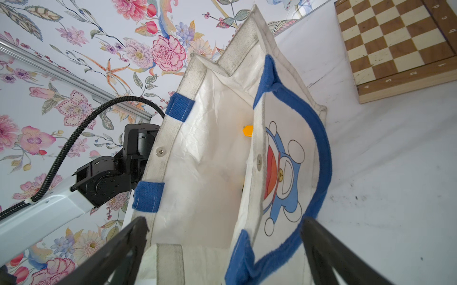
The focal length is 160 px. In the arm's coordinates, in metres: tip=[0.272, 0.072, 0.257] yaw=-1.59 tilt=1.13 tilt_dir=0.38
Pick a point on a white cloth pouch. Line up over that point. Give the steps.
White cloth pouch: pixel (229, 189)
Going straight down, the gripper lands at: (253, 229)
Gap right in the picture: about -0.133 m
Gap up in the picture: about 0.072 m
Picture right, in the arm's axes = (cos(yaw), sin(yaw)) = (cos(-1.59), sin(-1.59)) = (-0.019, -1.000)
Picture up, in the arm's axes = (-sin(yaw), cos(yaw)) = (1.000, -0.019)
Move = gap right * picture right + gap up * picture up = -0.133 * (-0.019, -1.000) + 0.072 * (1.000, -0.019) = (0.075, 0.132) m
Target = tip + move = (0.272, 0.072) + (0.075, 0.132) = (0.347, 0.204) m
Length of the move = sqrt(0.075^2 + 0.132^2) = 0.152 m
Lined up already (within 0.02 m)? 0.152 >= 0.02, so no
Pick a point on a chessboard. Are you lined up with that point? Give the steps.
Chessboard: pixel (400, 35)
Going straight down, the gripper lands at: (253, 229)
Gap right in the picture: about 0.196 m
Gap up in the picture: about 0.262 m
Picture right, in the arm's axes = (cos(yaw), sin(yaw)) = (cos(-1.59), sin(-1.59)) = (-0.019, -1.000)
Picture up, in the arm's axes = (-sin(yaw), cos(yaw)) = (1.000, -0.019)
Move = gap right * picture right + gap up * picture up = 0.196 * (-0.019, -1.000) + 0.262 * (1.000, -0.019) = (0.258, -0.201) m
Target = tip + move = (0.272, 0.072) + (0.258, -0.201) = (0.530, -0.129) m
Length of the move = sqrt(0.258^2 + (-0.201)^2) = 0.327 m
Lined up (within 0.02 m)? 0.327 >= 0.02, so no
